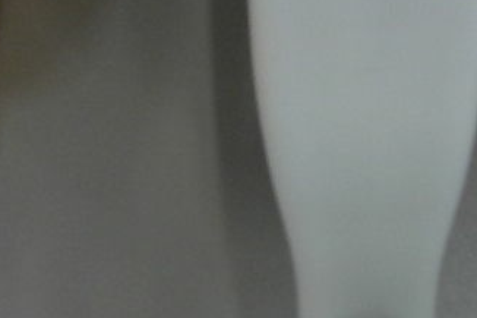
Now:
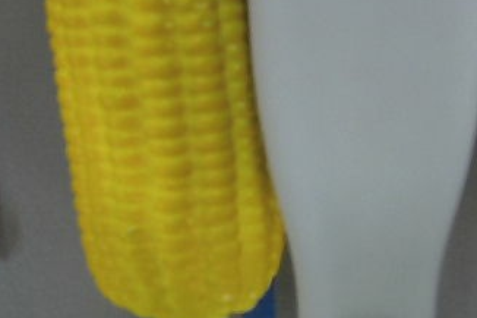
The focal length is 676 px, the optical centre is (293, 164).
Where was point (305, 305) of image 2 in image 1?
moved
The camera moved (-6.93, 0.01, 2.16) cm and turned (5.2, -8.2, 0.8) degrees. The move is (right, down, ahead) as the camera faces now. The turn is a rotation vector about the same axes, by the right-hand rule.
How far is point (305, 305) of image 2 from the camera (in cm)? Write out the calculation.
Same point in image 1: it moved, so can't triangulate
Depth ≈ 10.8 cm
